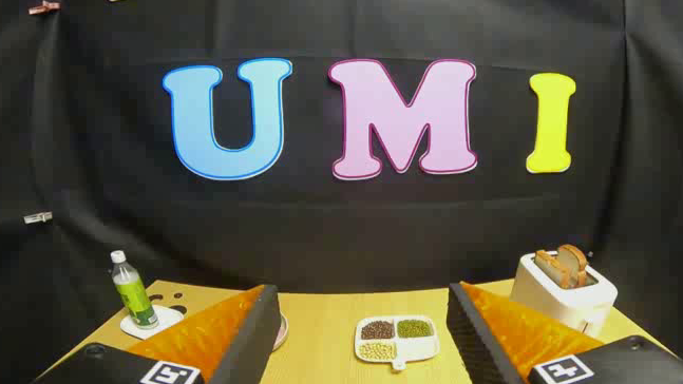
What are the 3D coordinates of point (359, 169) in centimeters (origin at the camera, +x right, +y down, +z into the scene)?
(4.0, -5.8, 77.2)

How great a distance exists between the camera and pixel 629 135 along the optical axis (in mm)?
737

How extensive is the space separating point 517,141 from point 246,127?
64.5 centimetres

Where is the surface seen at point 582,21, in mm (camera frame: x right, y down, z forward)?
(662, -521, 668)

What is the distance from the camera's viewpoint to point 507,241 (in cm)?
82.1

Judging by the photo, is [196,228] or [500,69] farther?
[196,228]

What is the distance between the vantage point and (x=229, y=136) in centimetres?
75.9

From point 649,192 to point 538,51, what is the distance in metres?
0.582

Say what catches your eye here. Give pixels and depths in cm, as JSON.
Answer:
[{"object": "green bottle", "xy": [132, 289], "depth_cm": 60.9}, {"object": "white toaster", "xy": [566, 289], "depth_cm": 44.5}]

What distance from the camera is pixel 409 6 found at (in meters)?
0.675

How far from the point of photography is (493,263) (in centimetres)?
83.8

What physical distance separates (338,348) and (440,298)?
307 millimetres

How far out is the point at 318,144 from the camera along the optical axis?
0.761m

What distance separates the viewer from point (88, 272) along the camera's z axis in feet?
2.757

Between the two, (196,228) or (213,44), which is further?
(196,228)

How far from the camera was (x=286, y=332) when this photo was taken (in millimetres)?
669

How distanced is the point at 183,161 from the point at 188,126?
100 mm
